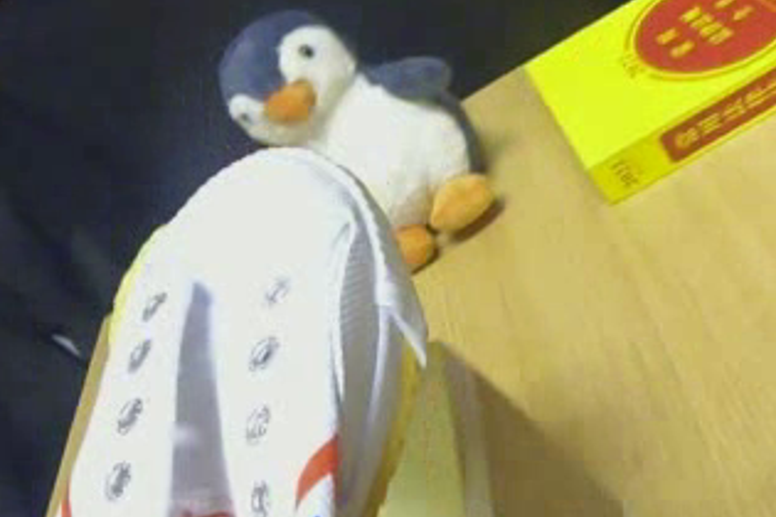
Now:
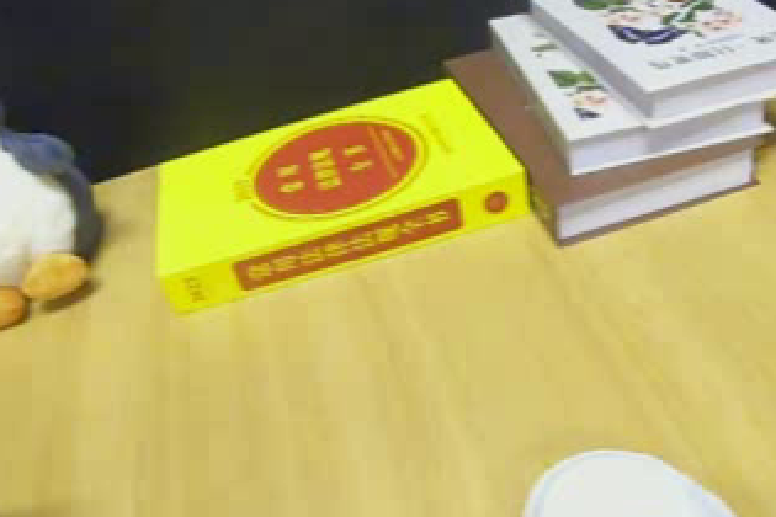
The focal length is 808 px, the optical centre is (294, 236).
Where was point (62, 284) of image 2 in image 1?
[471, 208]
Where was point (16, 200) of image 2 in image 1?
[400, 133]
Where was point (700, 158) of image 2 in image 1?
out of view
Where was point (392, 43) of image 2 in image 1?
out of view
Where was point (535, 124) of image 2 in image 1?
out of view
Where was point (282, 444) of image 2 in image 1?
out of view
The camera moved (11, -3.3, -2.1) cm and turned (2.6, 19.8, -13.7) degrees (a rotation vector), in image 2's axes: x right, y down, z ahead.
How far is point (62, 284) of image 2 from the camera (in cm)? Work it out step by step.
In image 1: (471, 208)
Lens distortion: too large to triangulate
Depth ≈ 59.1 cm
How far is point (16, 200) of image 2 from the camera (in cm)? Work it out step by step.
In image 1: (400, 133)
Lens distortion: too large to triangulate
Depth ≈ 58.3 cm
